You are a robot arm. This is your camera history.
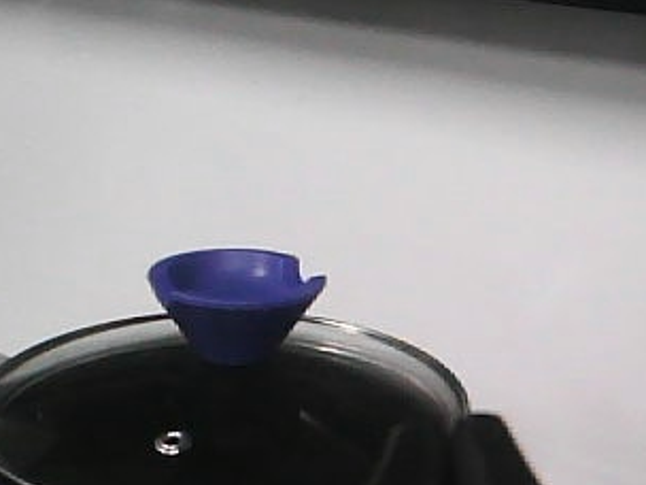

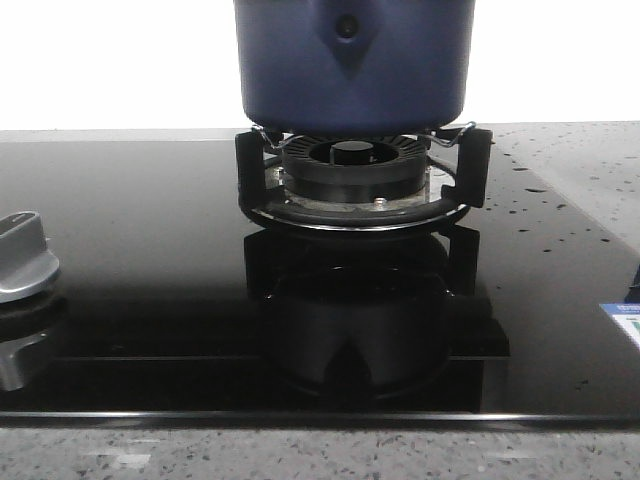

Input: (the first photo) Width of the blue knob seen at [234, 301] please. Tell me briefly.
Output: The span of the blue knob seen at [234, 301] from edge to edge is 4.8 centimeters.
